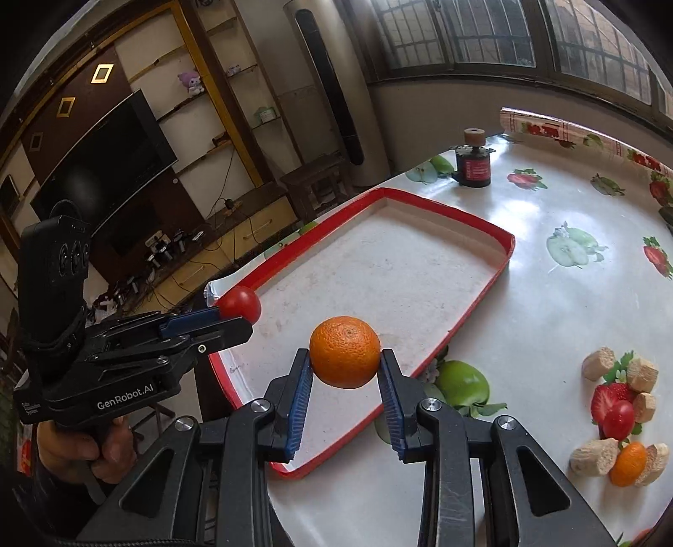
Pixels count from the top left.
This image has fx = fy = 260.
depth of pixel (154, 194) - 1.468 m
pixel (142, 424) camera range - 1.024 m
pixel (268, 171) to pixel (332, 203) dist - 0.602 m
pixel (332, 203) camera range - 1.840 m
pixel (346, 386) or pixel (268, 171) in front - Pixel (346, 386)
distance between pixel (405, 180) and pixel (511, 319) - 0.281 m
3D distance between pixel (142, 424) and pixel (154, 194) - 1.595 m
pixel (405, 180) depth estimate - 0.383 m
